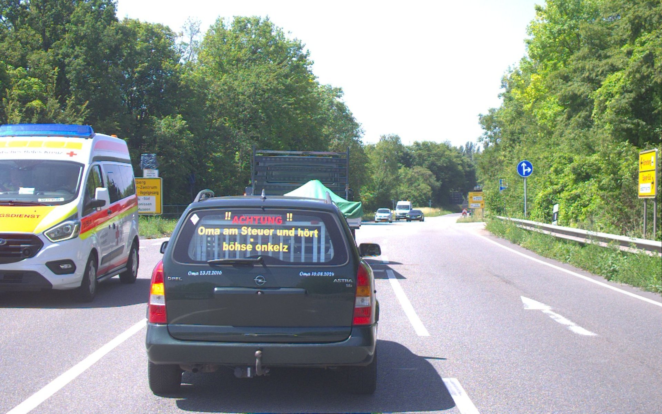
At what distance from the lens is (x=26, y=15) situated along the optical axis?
2647 inches

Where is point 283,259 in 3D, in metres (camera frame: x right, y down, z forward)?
(-0.33, 0.42, 8.69)

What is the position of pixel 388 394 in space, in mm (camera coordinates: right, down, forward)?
(447, 1426, 8863)

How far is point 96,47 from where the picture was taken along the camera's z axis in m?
65.6

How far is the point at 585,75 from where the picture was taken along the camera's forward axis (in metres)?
50.1

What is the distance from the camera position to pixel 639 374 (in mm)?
9930

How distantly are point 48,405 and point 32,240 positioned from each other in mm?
7459

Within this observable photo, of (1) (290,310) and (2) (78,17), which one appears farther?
(2) (78,17)

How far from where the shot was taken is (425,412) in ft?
26.7

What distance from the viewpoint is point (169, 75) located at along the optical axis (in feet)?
253

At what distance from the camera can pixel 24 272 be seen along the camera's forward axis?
15355 millimetres

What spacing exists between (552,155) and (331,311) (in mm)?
46404

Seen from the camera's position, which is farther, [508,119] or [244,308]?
[508,119]

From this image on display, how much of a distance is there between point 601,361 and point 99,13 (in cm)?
5820

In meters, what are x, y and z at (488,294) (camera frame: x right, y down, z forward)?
(2.43, 1.38, 17.96)

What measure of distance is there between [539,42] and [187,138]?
29.5 meters

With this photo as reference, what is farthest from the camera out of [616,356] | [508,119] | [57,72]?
[508,119]

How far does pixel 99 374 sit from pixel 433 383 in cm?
270

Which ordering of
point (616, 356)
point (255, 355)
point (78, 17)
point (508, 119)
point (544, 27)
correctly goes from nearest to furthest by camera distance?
point (255, 355), point (616, 356), point (544, 27), point (78, 17), point (508, 119)

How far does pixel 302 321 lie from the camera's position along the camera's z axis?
25.8 feet

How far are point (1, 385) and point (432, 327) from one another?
18.6 feet

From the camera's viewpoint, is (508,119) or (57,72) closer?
(57,72)

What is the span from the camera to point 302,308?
309 inches
